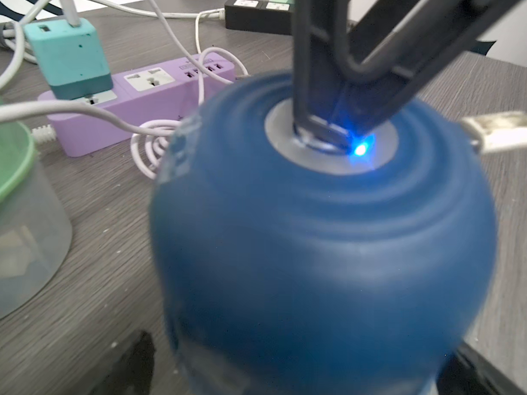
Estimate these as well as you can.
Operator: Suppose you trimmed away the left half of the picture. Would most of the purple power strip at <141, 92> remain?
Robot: no
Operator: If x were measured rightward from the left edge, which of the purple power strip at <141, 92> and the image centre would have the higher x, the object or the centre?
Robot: the centre
